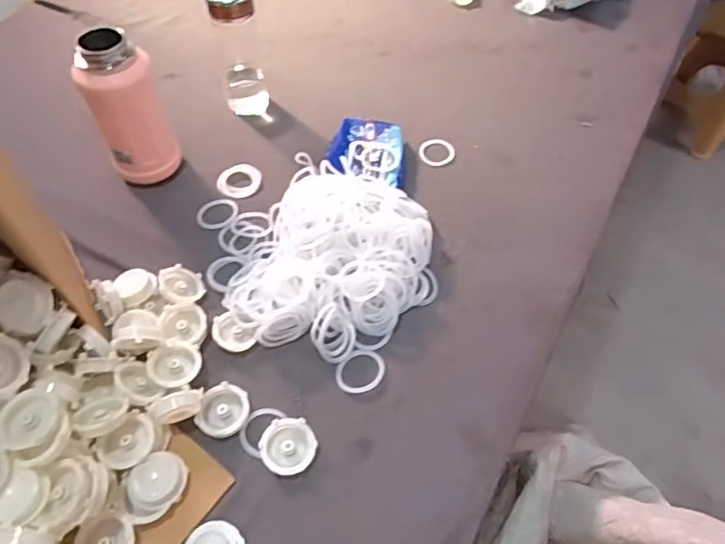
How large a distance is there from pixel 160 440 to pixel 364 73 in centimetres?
76.5

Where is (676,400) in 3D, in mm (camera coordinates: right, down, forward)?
(870, 357, 1496)

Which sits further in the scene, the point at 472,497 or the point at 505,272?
the point at 505,272

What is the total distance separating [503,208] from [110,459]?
0.606 metres

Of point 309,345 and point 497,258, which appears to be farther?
point 497,258

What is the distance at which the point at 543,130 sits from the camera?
929 millimetres

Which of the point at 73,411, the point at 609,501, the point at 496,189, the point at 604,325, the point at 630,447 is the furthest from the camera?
the point at 604,325

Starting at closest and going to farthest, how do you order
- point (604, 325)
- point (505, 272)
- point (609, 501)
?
point (609, 501)
point (505, 272)
point (604, 325)

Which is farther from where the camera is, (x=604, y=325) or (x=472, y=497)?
(x=604, y=325)

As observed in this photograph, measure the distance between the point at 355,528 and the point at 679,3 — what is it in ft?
4.133

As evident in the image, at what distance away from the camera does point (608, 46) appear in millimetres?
1090

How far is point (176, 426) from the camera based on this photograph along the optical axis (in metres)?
0.597

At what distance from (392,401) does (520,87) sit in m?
0.682

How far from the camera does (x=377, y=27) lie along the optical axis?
1122mm

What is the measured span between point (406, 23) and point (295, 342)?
2.619 feet

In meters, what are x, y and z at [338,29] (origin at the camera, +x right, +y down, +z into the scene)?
(-0.049, -0.501, 1.110)

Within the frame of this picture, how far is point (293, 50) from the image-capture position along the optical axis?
105.0cm

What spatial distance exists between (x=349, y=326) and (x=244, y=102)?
0.495m

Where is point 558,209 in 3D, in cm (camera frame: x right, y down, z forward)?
(29.1, -9.2, 80.1)

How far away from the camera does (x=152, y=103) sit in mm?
762

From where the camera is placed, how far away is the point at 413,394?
62.9 cm

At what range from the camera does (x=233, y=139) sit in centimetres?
90.8

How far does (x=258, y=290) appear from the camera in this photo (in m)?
0.663
